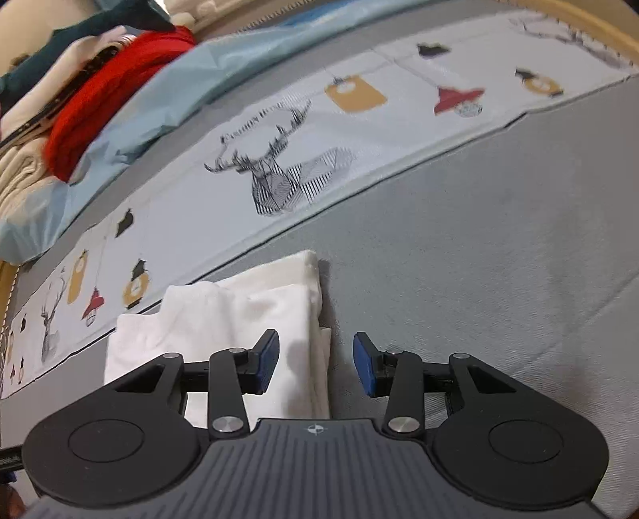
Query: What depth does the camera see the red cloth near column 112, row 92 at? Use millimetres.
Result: 539
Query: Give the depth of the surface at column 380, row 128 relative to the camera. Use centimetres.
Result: 31.3
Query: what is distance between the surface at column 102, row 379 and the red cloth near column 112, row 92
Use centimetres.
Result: 69.3
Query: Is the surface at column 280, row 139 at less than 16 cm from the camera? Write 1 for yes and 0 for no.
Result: 0
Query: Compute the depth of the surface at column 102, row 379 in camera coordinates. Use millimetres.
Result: 305
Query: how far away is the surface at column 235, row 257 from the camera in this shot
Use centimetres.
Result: 30.2
